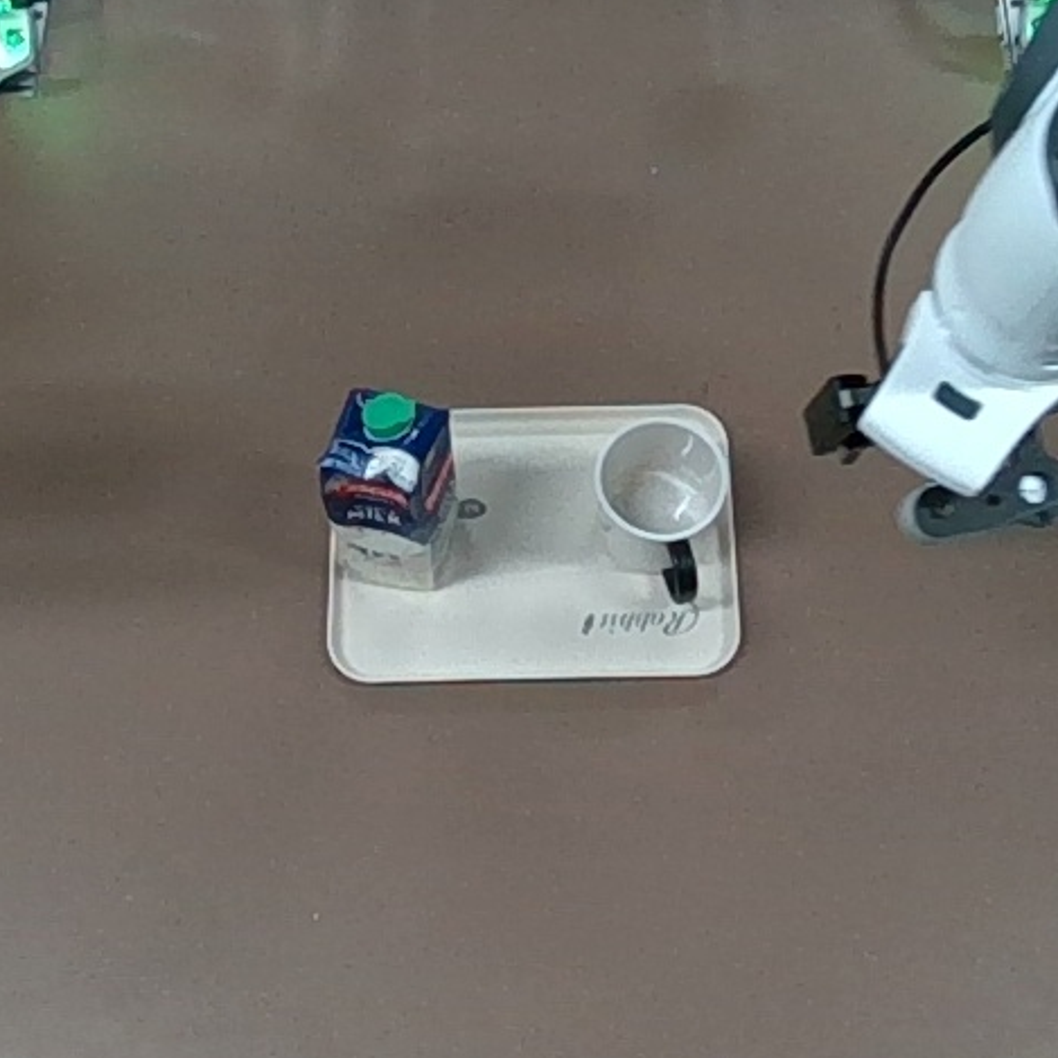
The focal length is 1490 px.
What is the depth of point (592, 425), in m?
1.163
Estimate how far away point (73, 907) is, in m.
1.048
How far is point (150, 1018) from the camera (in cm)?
102.2
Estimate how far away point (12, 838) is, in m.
1.074
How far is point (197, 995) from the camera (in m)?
1.028
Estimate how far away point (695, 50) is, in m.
1.287
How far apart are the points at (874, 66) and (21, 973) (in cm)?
100.3
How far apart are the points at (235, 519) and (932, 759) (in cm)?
55.1
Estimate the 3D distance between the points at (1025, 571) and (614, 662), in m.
0.318
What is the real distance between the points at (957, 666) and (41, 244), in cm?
81.0
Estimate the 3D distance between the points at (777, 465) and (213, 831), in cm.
50.7
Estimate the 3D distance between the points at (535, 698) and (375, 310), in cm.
35.5
